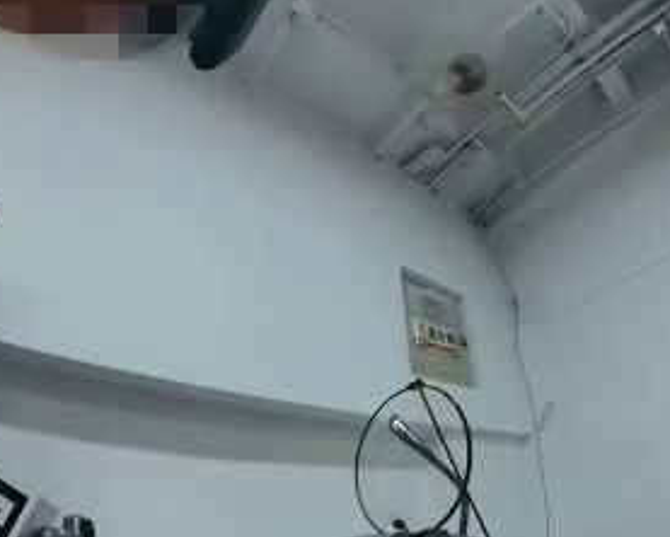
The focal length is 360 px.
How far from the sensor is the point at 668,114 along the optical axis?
5.302ft

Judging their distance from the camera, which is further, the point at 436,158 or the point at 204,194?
the point at 436,158

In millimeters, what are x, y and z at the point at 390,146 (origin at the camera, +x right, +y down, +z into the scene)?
(312, -743, 2230)

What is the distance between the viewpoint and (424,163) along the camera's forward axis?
2.274m

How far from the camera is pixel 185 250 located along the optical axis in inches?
46.27

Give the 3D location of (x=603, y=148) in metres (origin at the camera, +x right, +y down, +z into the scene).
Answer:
(1.626, -0.856, 1.951)

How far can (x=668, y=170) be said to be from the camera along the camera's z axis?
1533mm

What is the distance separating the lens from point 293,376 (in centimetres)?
110.8

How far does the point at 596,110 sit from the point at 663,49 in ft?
1.943

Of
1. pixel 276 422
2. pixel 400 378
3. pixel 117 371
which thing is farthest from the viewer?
pixel 400 378

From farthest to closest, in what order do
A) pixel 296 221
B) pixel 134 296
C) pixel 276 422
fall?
pixel 296 221
pixel 276 422
pixel 134 296

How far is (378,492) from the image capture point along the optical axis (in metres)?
1.153

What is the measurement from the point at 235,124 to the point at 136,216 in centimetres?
72.4

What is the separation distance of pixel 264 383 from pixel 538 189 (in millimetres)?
2206

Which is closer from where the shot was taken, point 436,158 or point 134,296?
point 134,296

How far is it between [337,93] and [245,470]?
6.249 ft

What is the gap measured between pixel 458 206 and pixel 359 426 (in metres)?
1.794

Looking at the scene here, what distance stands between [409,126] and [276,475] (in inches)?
75.93

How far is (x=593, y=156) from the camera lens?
1994mm

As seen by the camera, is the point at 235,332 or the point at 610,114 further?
the point at 610,114

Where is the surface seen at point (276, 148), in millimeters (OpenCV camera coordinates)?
(-270, -544, 1736)

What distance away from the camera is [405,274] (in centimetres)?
174.5

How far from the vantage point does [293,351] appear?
1162 mm
